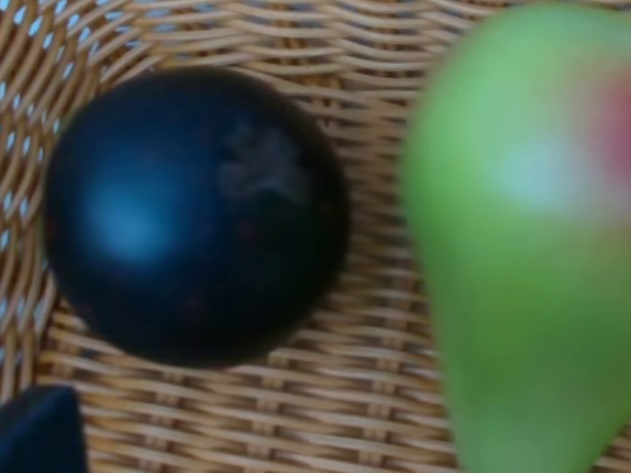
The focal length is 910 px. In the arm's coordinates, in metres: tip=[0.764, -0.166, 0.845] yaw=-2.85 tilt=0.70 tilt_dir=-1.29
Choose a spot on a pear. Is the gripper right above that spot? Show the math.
Pear: at (589, 246)
Spot straight below the gripper: (423, 448)
Gap right in the picture ≈ 0.028 m
Gap up in the picture ≈ 0.031 m
Picture right, in the arm's axes = (cos(yaw), sin(yaw)) = (cos(-2.85), sin(-2.85)) = (-0.958, -0.287)
Picture up, in the arm's axes = (-sin(yaw), cos(yaw)) = (0.287, -0.958)
Move = gap right × picture right + gap up × picture up = 0.028 × (-0.958, -0.287) + 0.031 × (0.287, -0.958) = (-0.018, -0.038) m
Target = tip + move = (0.764, -0.166) + (-0.018, -0.038) = (0.746, -0.204) m
Length of the move = √((-0.018)² + (-0.038)²) = 0.042 m
Lined up (within 0.02 m)? 0.042 ≥ 0.02, so no
